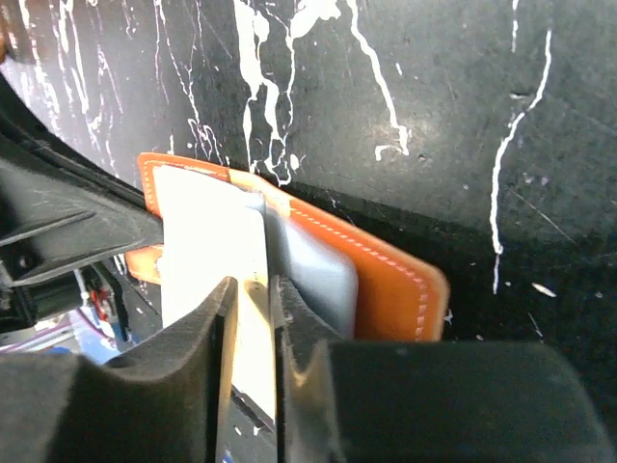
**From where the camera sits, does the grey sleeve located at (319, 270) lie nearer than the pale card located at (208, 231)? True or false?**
True.

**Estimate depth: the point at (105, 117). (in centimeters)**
Roughly 26.3 cm.

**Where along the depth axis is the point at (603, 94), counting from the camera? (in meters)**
Roughly 0.075 m.

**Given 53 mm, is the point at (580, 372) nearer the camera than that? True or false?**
False.

